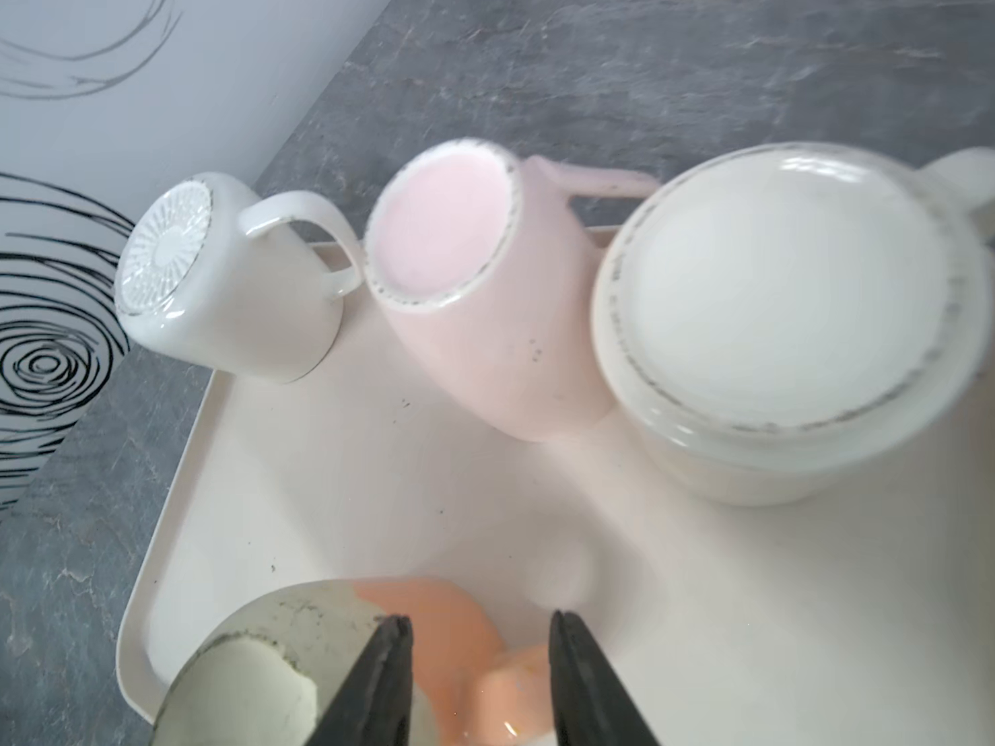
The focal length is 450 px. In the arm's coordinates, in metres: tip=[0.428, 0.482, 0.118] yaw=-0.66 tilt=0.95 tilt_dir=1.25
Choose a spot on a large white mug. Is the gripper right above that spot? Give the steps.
Large white mug: pixel (777, 312)
Going straight down, the gripper lands at: (582, 610)
Gap right in the picture ≈ 0.071 m
Gap up in the picture ≈ 0.062 m
Picture right, in the arm's axes = (cos(yaw), sin(yaw)) = (cos(-0.66), sin(-0.66)) = (0.790, -0.613)
Picture up, in the arm's axes = (-sin(yaw), cos(yaw)) = (0.613, 0.790)
Move = gap right × picture right + gap up × picture up = 0.071 × (0.790, -0.613) + 0.062 × (0.613, 0.790) = (0.094, 0.005) m
Goal = tip + move = (0.428, 0.482) + (0.094, 0.005) = (0.522, 0.487) m
Length of the move = √(0.094² + 0.005²) = 0.094 m
Lined up (within 0.02 m)? 0.094 ≥ 0.02, so no
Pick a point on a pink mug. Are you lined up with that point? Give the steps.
Pink mug: pixel (478, 292)
Going straight down, the gripper lands at: (582, 610)
Gap right in the picture ≈ 0.004 m
Gap up in the picture ≈ 0.076 m
Picture right, in the arm's axes = (cos(yaw), sin(yaw)) = (cos(-0.66), sin(-0.66)) = (0.790, -0.613)
Picture up, in the arm's axes = (-sin(yaw), cos(yaw)) = (0.613, 0.790)
Move = gap right × picture right + gap up × picture up = 0.004 × (0.790, -0.613) + 0.076 × (0.613, 0.790) = (0.050, 0.058) m
Goal = tip + move = (0.428, 0.482) + (0.050, 0.058) = (0.478, 0.540) m
Length of the move = √(0.050² + 0.058²) = 0.077 m
Lined up (within 0.02 m)? 0.077 ≥ 0.02, so no
